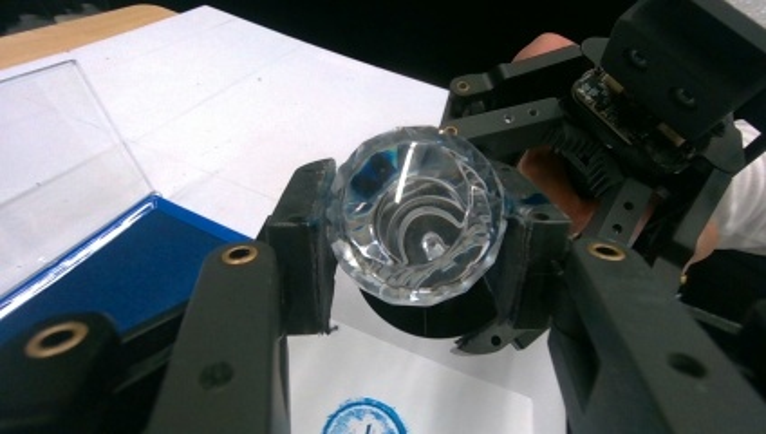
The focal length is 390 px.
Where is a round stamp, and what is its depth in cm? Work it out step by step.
Position in the image: (376, 413)
Edges: (329, 415), (398, 415)
Size in pixels = 398 - 329 = 69 px
True size: about 3.4 cm
Distance from the camera = focal length * true size / size in pixels = 390 * 3.4 / 69 = 19.2 cm
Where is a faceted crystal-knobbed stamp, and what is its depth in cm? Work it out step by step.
Position in the image: (416, 217)
Edges: (416, 127), (416, 304)
Size in pixels = 304 - 127 = 177 px
True size: about 3.9 cm
Distance from the camera = focal length * true size / size in pixels = 390 * 3.9 / 177 = 8.6 cm
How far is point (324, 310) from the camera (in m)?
0.085
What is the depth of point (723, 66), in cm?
10.3
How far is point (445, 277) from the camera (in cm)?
8.1
